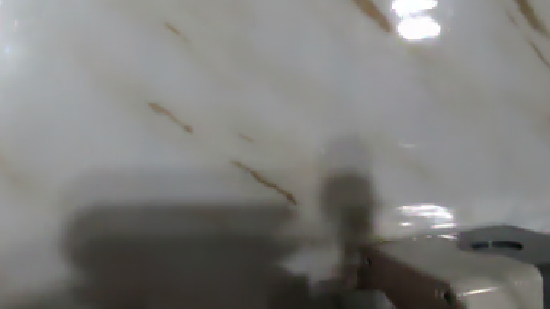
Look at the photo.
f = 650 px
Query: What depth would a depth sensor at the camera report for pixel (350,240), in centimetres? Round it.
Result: about 31 centimeters
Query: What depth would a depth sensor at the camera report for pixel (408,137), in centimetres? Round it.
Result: about 32 centimeters
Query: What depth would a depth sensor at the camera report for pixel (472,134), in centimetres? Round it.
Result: about 33 centimeters
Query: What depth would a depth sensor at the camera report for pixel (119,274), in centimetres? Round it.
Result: about 27 centimeters
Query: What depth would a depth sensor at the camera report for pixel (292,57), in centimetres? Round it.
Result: about 29 centimeters
